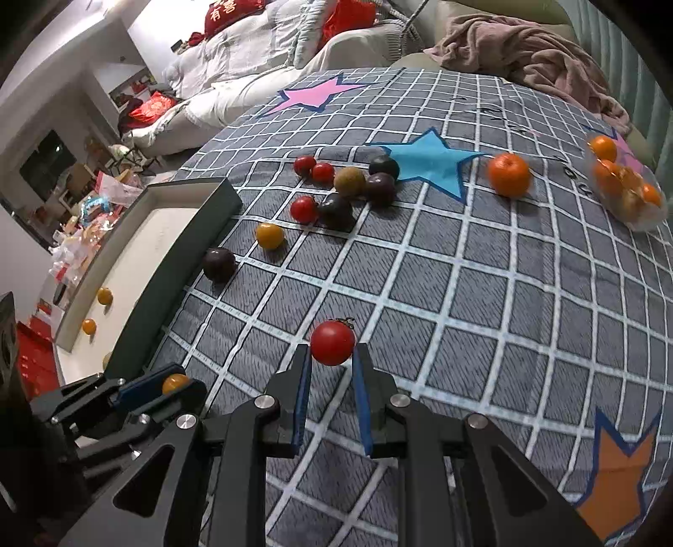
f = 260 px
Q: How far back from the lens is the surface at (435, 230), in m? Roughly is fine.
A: 0.17
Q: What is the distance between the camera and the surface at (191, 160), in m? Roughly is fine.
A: 0.36
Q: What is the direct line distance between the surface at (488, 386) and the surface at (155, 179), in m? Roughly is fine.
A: 2.84
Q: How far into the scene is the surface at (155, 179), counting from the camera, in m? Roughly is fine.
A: 1.98
